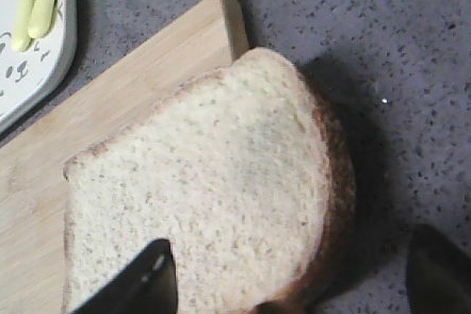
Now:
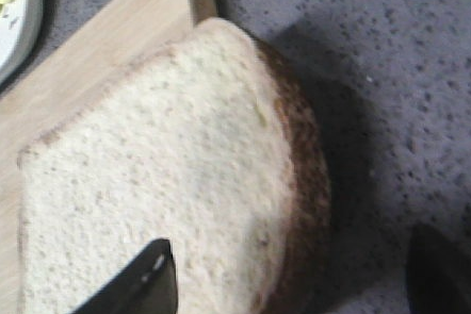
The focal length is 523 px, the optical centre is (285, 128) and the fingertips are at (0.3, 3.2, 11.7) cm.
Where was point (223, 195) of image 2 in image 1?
[267, 187]
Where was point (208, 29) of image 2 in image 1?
[253, 56]
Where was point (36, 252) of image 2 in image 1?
[83, 249]
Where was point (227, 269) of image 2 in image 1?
[270, 246]
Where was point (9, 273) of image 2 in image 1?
[43, 275]
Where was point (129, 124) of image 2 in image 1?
[178, 134]
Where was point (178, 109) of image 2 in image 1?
[225, 120]
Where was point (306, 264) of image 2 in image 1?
[339, 239]
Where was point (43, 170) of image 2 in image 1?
[90, 178]
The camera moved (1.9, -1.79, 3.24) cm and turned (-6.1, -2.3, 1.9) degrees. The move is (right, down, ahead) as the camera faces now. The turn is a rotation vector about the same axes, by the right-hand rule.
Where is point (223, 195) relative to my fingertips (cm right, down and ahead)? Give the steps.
In image 1: (267, 187)
Lens distortion: small
With the camera's turn undone = (267, 187) rotated by (6.1, 2.3, -1.9) degrees = (289, 131)
Shift in x = 289 - 223 = 66 px
Pixels from centre = 289 - 285 = 4 px
Depth = (focal length * move right - pixels from centre * move ahead) / shift = (523 * 1.9 - 4 * 3.24) / 66 = (993.7 - 12.96) / 66 = 980.74 / 66 = 14.9 cm
Right of the camera = (x - centre x) * depth / focal length = (223 - 285) * 14.9 / 523 = -1.8 cm
Down from the camera = (y - centre y) * depth / focal length = (195 - 128) * 14.9 / 523 = 1.9 cm
From the fingertips = (right, down, depth) - fingertips = (-1.8, 1.9, 14.9) - (0.3, 3.2, 11.7) = (-2.1, -1.3, 3.2) cm
If I closed now, would that point be between the fingertips? no
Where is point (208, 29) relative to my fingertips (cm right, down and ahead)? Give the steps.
In image 1: (253, 56)
Lens distortion: small
With the camera's turn undone = (253, 56) rotated by (6.1, 2.3, -1.9) degrees = (270, -1)
Shift in x = 270 - 208 = 62 px
Pixels from centre = 270 - 285 = -15 px
Depth = (focal length * move right - pixels from centre * move ahead) / shift = (523 * 1.9 - (-15) * 3.24) / 62 = (993.7 - (-48.6)) / 62 = 1042.3 / 62 = 16.8 cm
Right of the camera = (x - centre x) * depth / focal length = (208 - 285) * 16.8 / 523 = -2.5 cm
Down from the camera = (y - centre y) * depth / focal length = (29 - 128) * 16.8 / 523 = -3.2 cm
From the fingertips = (right, down, depth) - fingertips = (-2.5, -3.2, 16.8) - (0.3, 3.2, 11.7) = (-2.8, -6.4, 5.1) cm
If I closed now, would that point be between the fingertips? no
